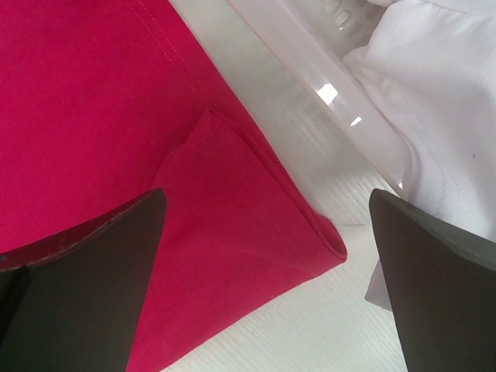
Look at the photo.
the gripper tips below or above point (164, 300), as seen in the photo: Above
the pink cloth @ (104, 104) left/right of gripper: Left
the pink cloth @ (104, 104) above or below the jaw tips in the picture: Above
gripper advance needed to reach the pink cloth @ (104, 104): 9.2 cm
